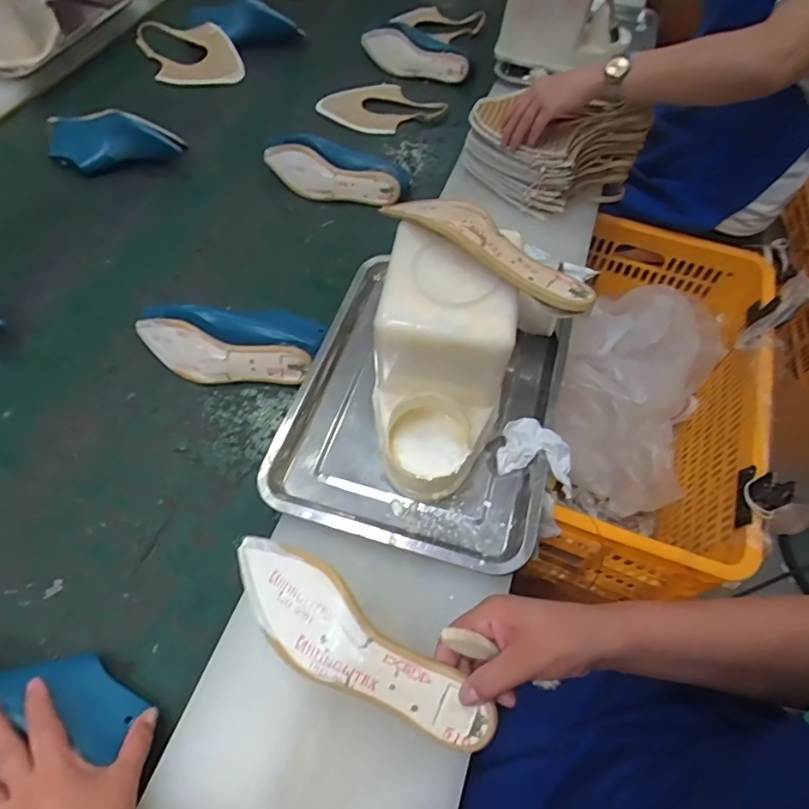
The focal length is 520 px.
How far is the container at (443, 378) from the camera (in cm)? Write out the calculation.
Edges: (463, 252), (401, 494)
Actual size ≈ 25.5 cm
Size in the image = √((463 − 401)² + (494 − 252)²) = 250 px
Depth = focal length × actual size / size in the image = 520 × 25.5 / 250 = 53.0 cm
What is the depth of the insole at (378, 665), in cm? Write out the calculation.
Edges: (237, 548), (480, 749)
Actual size ≈ 24.8 cm
Size in the image = √((480 − 237)² + (749 − 548)²) = 315 px
Depth = focal length × actual size / size in the image = 520 × 24.8 / 315 = 40.9 cm
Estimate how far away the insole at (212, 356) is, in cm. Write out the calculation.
Edges: (135, 328), (308, 368)
Actual size ≈ 23.5 cm
Size in the image = √((308 − 135)² + (368 − 328)²) = 178 px
Depth = focal length × actual size / size in the image = 520 × 23.5 / 178 = 68.7 cm
